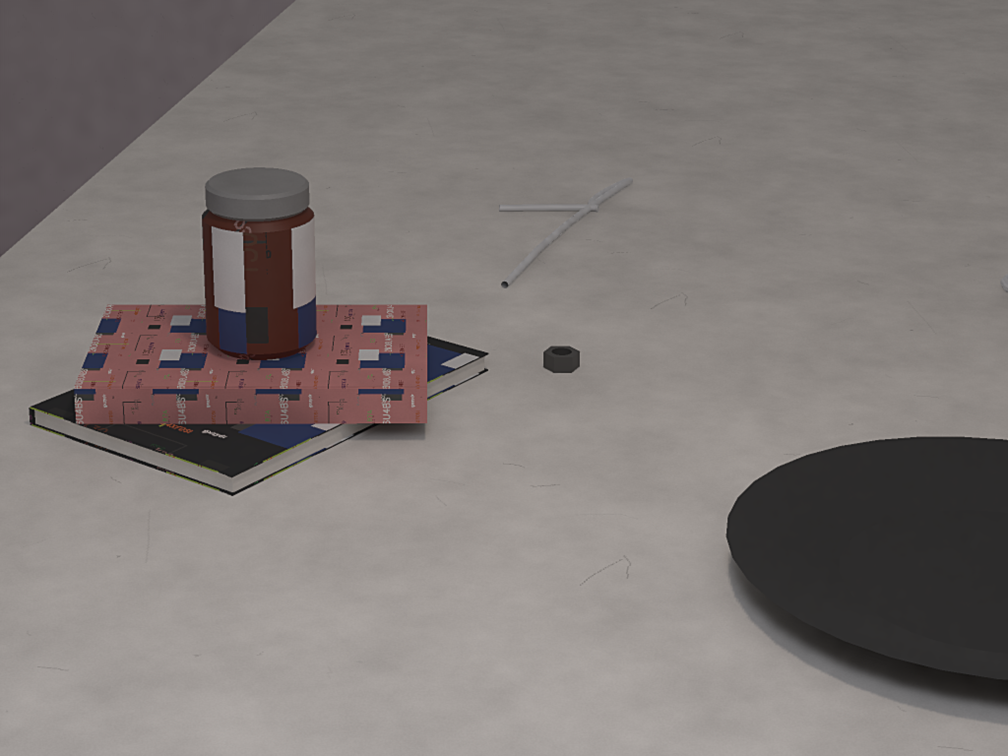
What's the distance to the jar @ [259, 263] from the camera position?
Roughly 1191 mm.

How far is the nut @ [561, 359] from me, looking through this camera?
1293 mm or so.

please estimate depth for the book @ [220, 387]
The book @ [220, 387] sits about 1182 mm away.

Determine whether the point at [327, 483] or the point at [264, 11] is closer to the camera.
That's the point at [327, 483].

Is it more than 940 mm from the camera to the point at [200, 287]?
Yes.

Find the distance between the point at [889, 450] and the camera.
Close to 1149 mm.

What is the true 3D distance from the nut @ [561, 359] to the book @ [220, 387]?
~221 mm

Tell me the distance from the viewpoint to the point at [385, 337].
I'd say 1256 mm.

